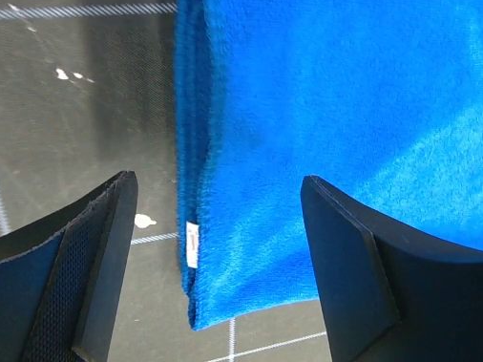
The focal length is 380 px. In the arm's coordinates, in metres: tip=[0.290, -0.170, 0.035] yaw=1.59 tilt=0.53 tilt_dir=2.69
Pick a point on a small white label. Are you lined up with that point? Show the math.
Small white label: at (191, 227)
Going straight down, the gripper lands at: (216, 175)
Error right in the image ≈ -0.010 m
Error up in the image ≈ -0.024 m
Image right, in the arm's axes = (cos(yaw), sin(yaw)) = (cos(1.59), sin(1.59)) = (-0.019, 1.000)
Image up, in the arm's axes = (-sin(yaw), cos(yaw)) = (-1.000, -0.019)
Move = error right · image right + error up · image up = -0.010 · (-0.019, 1.000) + (-0.024) · (-1.000, -0.019) = (0.024, -0.010) m
Goal = tip + move = (0.290, -0.170) + (0.024, -0.010) = (0.314, -0.180) m
Distance to move = √(0.024² + (-0.010)²) = 0.026 m
Lined up (within 0.02 m)? 0.026 ≥ 0.02, so no
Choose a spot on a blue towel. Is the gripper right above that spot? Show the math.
Blue towel: at (377, 80)
Going straight down, the gripper lands at: (216, 175)
Error right in the image ≈ 0.077 m
Error up in the image ≈ 0.033 m
Image right, in the arm's axes = (cos(yaw), sin(yaw)) = (cos(1.59), sin(1.59)) = (-0.019, 1.000)
Image up, in the arm's axes = (-sin(yaw), cos(yaw)) = (-1.000, -0.019)
Move = error right · image right + error up · image up = 0.077 · (-0.019, 1.000) + 0.033 · (-1.000, -0.019) = (-0.034, 0.076) m
Goal = tip + move = (0.290, -0.170) + (-0.034, 0.076) = (0.256, -0.094) m
Distance to move = √((-0.034)² + 0.076²) = 0.083 m
Lined up (within 0.02 m)? 0.083 ≥ 0.02, so no
